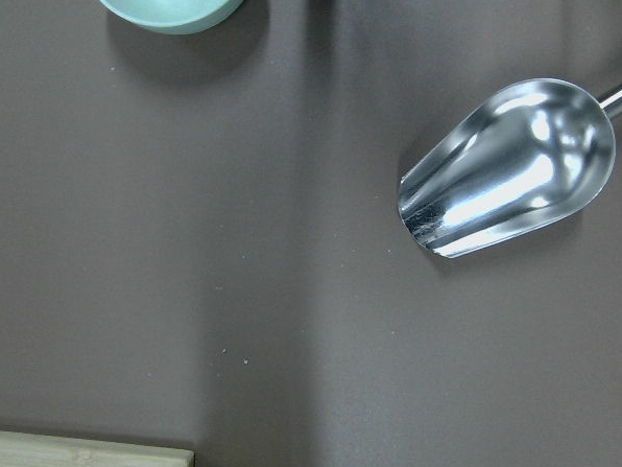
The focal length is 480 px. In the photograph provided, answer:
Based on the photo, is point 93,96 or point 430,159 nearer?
point 430,159

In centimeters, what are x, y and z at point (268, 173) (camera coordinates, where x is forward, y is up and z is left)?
(38.8, 4.8, 3.4)

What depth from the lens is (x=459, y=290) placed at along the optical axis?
373 millimetres

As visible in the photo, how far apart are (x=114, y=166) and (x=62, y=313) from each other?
0.13m

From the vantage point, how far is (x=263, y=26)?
392mm

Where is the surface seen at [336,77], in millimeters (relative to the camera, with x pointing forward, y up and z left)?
(386, 124, -20)

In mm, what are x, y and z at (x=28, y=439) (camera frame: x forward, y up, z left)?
(383, -165, 226)

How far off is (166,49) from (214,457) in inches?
13.10

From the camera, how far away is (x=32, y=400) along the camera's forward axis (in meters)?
0.40

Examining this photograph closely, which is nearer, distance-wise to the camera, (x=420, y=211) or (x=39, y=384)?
(x=420, y=211)

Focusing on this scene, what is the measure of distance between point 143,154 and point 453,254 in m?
0.26

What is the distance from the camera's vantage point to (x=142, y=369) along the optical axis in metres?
0.39

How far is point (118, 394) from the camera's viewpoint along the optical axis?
1.285 ft

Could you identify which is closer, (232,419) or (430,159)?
(430,159)

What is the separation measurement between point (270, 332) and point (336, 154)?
151 mm

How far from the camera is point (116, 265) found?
15.56 inches

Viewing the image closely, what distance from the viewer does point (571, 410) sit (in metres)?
0.36

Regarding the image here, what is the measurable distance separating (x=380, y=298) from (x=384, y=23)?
0.712ft

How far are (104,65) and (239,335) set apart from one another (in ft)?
0.82

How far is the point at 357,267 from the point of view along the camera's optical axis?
0.38m

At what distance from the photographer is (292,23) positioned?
39.0cm
